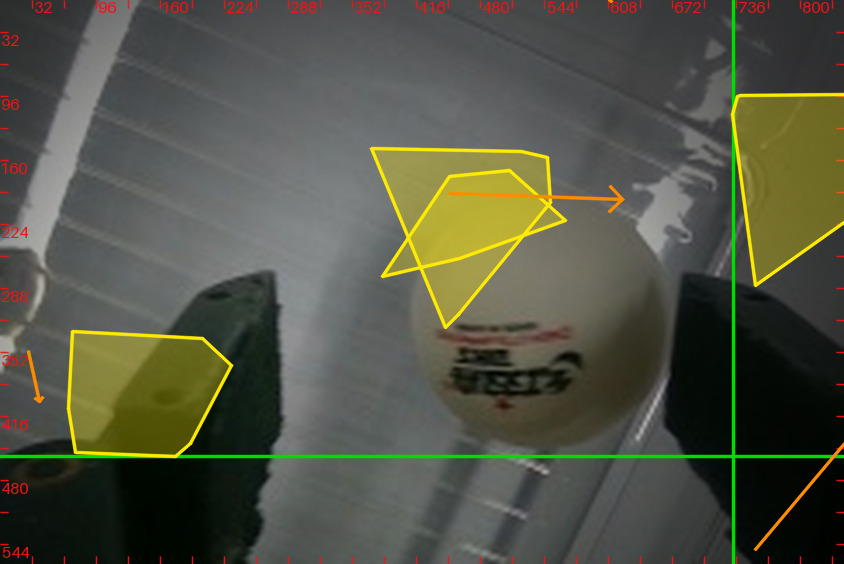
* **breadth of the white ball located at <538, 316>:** 3.5 cm
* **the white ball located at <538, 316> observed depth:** 9.6 cm
